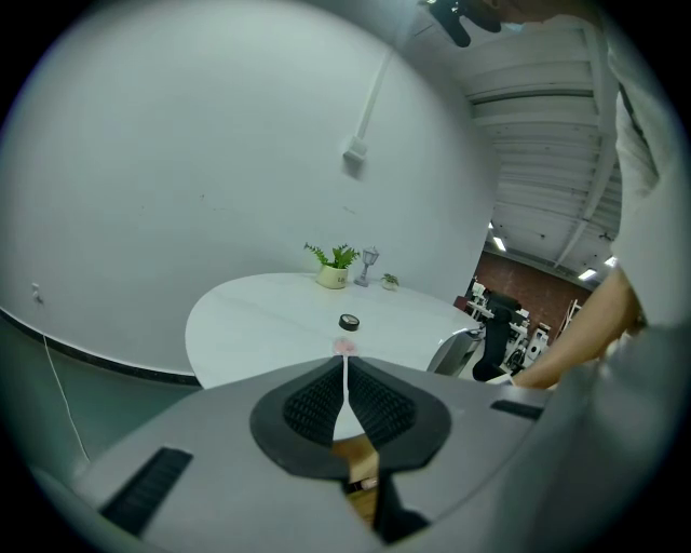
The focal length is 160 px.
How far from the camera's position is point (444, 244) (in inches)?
47.69

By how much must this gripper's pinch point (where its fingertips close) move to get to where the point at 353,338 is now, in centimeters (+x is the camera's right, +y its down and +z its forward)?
(0.6, 8.4, 23.8)

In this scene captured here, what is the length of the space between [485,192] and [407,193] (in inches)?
53.40

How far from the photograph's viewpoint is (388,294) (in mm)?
772

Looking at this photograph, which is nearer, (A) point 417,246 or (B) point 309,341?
(B) point 309,341

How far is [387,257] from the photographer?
0.94m

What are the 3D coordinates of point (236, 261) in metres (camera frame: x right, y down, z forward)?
(-0.436, -0.060, 0.571)

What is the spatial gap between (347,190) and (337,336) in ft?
2.08

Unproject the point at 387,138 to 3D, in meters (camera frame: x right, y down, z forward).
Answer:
(0.206, -0.715, 0.679)

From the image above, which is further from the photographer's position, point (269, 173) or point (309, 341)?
point (269, 173)

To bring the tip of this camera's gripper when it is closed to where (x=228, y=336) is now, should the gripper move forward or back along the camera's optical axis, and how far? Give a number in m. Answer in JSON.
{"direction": "forward", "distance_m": 0.122}

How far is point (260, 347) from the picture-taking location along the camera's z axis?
9.47 inches

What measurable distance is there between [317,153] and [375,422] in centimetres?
78.8

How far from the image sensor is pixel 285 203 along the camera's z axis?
0.59 metres

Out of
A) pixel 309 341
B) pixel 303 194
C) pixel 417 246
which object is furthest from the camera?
pixel 417 246

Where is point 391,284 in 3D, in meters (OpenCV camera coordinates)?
(0.233, 0.040, 0.840)

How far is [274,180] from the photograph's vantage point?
0.54 meters

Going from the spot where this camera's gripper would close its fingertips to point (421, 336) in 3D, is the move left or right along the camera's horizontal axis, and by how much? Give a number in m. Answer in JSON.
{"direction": "right", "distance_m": 0.212}

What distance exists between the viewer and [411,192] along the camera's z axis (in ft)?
2.87

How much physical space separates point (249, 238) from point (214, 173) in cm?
28.0

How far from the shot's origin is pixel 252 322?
0.950ft

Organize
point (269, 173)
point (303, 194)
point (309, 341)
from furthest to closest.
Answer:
point (303, 194)
point (269, 173)
point (309, 341)

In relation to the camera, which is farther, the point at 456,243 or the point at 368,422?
the point at 456,243

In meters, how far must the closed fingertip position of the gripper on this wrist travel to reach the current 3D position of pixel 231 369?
0.20

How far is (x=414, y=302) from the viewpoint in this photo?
2.476ft

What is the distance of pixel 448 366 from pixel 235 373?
211.4 centimetres

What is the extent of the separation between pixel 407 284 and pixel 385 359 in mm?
899
